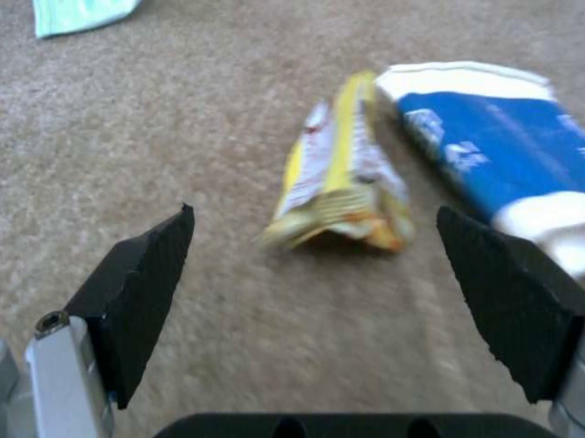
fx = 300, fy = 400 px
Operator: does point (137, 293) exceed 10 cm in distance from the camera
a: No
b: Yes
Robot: a
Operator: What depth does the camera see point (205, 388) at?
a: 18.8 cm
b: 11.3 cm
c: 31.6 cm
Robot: b
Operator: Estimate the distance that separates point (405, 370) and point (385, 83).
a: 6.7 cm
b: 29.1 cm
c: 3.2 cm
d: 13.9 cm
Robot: d
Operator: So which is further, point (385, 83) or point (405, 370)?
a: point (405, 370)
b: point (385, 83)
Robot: b
